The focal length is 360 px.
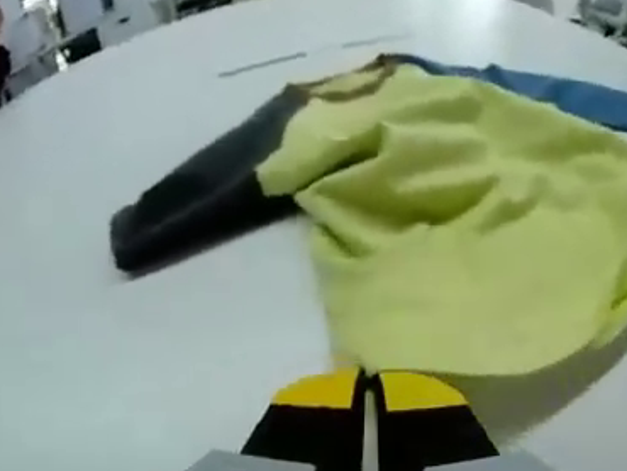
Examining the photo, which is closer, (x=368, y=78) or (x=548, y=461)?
(x=548, y=461)

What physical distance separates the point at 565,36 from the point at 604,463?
0.68 meters

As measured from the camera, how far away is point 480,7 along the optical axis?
590mm

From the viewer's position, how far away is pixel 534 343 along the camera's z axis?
0.14m

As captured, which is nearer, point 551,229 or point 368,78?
point 551,229

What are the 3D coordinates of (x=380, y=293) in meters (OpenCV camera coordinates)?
(0.033, 0.030, 0.178)

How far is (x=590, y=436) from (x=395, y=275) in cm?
13.5

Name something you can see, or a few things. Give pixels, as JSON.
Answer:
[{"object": "white round table", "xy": [29, 344]}]

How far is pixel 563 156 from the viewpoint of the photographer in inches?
9.10

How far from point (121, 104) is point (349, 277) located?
1.518ft

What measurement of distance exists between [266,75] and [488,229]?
34.2 centimetres

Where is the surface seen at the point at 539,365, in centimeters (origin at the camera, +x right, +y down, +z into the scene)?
(10.3, 6.3, 13.7)

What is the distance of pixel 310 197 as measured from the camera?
220 millimetres

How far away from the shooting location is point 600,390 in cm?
12.5

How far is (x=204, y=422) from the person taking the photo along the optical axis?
15.7 cm

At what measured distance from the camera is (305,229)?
0.23m

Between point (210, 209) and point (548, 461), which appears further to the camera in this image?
point (210, 209)

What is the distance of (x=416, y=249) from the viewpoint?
19.8cm
